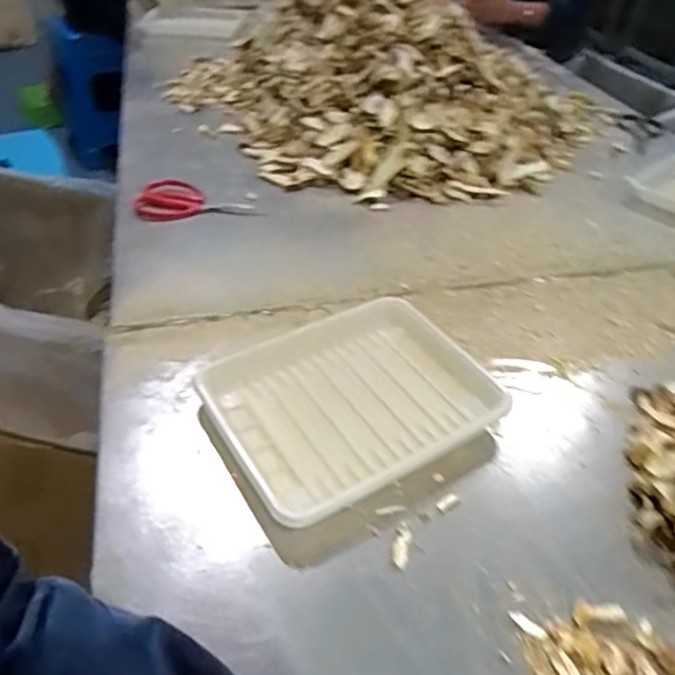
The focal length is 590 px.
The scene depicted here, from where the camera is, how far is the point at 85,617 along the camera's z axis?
32.9 centimetres

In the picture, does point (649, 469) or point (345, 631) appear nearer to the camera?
point (345, 631)

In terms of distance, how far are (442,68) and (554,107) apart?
0.228 m

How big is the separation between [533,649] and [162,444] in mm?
357

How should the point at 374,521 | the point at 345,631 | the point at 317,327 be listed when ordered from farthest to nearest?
the point at 317,327
the point at 374,521
the point at 345,631

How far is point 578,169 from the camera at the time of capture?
1024mm

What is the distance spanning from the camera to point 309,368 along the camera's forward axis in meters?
0.624

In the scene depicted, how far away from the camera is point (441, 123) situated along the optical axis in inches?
36.78

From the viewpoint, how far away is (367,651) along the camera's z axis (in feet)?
1.401

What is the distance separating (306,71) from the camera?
1035 millimetres

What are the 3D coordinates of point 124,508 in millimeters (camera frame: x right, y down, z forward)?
(-181, 145, 504)

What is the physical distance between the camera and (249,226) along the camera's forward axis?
32.78 inches

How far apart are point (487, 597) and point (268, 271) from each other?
0.459 meters

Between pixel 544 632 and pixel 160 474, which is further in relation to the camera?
pixel 160 474

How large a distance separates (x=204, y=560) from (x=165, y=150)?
74.6 cm

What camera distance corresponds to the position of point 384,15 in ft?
3.310

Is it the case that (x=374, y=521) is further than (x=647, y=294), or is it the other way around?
(x=647, y=294)

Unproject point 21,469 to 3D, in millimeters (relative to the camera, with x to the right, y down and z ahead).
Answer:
(-492, 205, 924)

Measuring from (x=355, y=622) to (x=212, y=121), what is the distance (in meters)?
0.913

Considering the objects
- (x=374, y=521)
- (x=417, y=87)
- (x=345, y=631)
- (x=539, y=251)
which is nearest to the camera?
(x=345, y=631)

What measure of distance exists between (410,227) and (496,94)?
0.339 meters

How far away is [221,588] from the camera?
17.95 inches

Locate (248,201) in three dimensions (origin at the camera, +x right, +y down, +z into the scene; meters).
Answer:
(-0.132, -0.202, 0.878)
